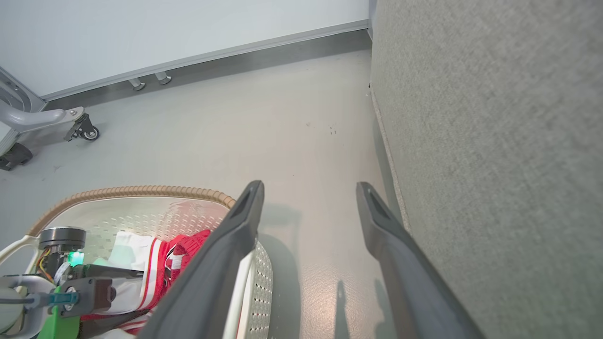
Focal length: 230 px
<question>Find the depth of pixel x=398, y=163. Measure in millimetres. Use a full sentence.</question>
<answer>The range from the camera to pixel x=398, y=163 is 222mm.</answer>
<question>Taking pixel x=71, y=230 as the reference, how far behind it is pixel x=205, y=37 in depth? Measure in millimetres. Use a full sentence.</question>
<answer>Subtracting the depth of pixel x=71, y=230 from that of pixel x=205, y=37 gives 270mm.</answer>
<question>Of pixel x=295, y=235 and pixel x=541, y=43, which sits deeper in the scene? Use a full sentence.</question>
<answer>In terms of distance to the camera, between pixel x=295, y=235 and pixel x=541, y=43 the larger belongs to pixel x=295, y=235.</answer>
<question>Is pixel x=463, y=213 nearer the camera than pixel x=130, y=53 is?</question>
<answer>yep</answer>
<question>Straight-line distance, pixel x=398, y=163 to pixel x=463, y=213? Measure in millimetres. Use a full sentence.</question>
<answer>The Euclidean distance from pixel x=398, y=163 to pixel x=463, y=213 measures 111mm.</answer>
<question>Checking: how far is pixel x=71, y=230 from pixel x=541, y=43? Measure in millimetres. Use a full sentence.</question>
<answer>distance from pixel x=71, y=230 to pixel x=541, y=43 is roughly 413mm</answer>
